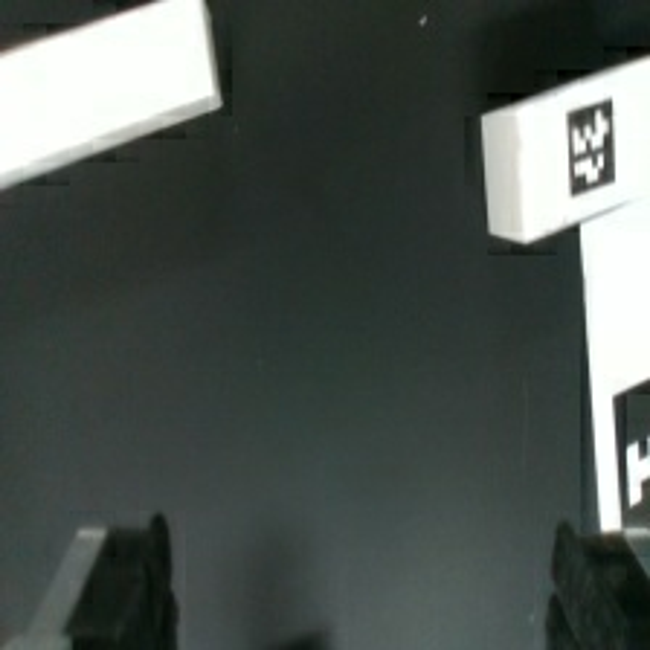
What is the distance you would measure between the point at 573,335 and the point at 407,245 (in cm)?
8.8

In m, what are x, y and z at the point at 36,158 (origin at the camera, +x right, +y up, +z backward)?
(-0.100, 0.031, -0.156)

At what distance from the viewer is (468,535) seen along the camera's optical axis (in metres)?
0.228

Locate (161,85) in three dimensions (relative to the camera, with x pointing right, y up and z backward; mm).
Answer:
(-59, 46, -161)

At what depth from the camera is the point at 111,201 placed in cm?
19.1

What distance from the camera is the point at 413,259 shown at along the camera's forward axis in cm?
21.1

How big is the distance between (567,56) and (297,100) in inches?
4.91

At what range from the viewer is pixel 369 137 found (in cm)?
20.3

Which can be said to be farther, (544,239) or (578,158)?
(544,239)

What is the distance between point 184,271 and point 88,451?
60mm

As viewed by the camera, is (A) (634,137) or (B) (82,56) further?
(A) (634,137)

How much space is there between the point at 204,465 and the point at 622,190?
18.9 cm

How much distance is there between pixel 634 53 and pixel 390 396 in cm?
14.6

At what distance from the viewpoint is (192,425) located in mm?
204

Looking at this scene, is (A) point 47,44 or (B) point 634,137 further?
(B) point 634,137

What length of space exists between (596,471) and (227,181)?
0.198 meters

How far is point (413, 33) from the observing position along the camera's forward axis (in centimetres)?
20.1

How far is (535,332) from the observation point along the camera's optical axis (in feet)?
0.730

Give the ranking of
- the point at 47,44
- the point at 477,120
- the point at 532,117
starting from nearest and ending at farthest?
the point at 47,44 < the point at 532,117 < the point at 477,120

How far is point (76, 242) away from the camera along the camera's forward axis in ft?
0.624

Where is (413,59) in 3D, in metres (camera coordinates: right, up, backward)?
(0.037, 0.065, -0.202)

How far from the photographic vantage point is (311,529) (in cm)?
21.6

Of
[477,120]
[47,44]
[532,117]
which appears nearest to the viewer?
[47,44]
